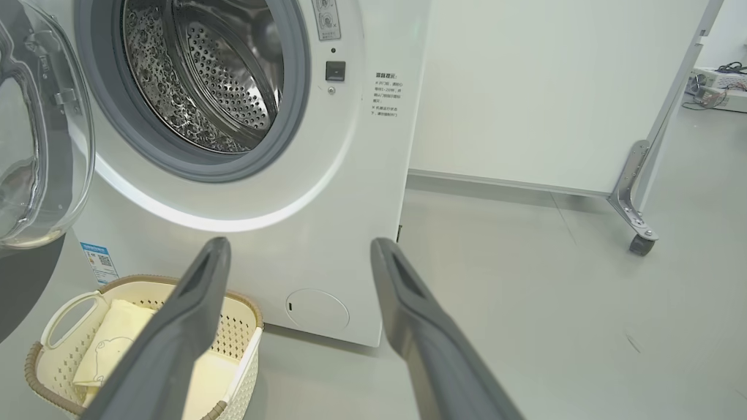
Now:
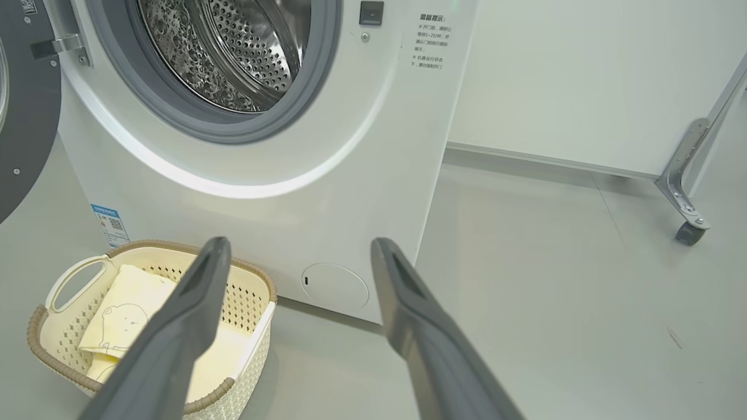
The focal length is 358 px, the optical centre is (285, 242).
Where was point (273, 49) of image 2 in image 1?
[251, 91]
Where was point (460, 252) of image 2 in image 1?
[433, 272]
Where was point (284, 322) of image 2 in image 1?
[270, 348]
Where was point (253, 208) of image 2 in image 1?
[238, 240]
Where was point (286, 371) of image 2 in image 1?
[275, 394]
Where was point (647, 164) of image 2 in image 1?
[599, 183]
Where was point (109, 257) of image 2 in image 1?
[100, 292]
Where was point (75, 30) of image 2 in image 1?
[71, 84]
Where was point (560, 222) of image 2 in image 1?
[523, 240]
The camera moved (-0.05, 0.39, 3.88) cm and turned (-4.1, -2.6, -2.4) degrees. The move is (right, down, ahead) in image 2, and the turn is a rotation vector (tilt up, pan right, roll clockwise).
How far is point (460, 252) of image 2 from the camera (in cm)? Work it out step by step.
In image 1: (433, 272)
Lens distortion: small
Without the rotation = (433, 272) rotated by (4.1, 2.6, 2.4) degrees = (451, 253)
Disparity in x = 451 − 460 = -9 px, too small to triangulate
Depth by eye ≈ 75.9 cm
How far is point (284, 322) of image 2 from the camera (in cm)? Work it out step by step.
In image 1: (270, 348)
Lens distortion: small
Without the rotation = (270, 348) rotated by (4.1, 2.6, 2.4) degrees = (283, 320)
Disparity in y = 320 − 322 = -2 px, too small to triangulate
Depth by eye ≈ 62.2 cm
